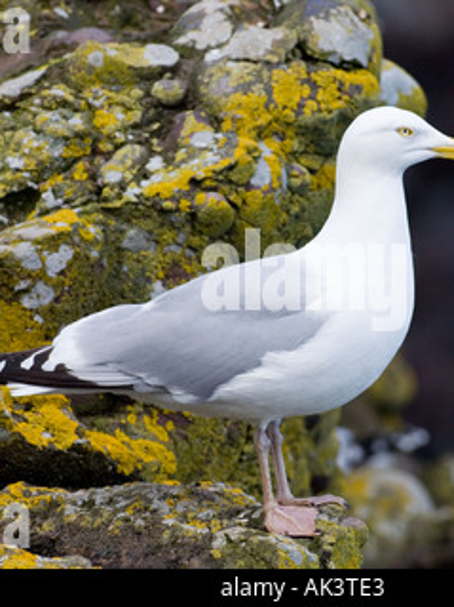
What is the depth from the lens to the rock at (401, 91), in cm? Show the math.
Edge pixels: (382, 59), (425, 115)
True size parallel to the image plane ≈ 35.4 cm
Size in pixels = √((425 - 382)² + (115 - 59)²) = 71 px
Focal length ≈ 1170 px
Depth = focal length · true size / size in pixels = 1170 · 35.4 / 71 = 583.4 cm
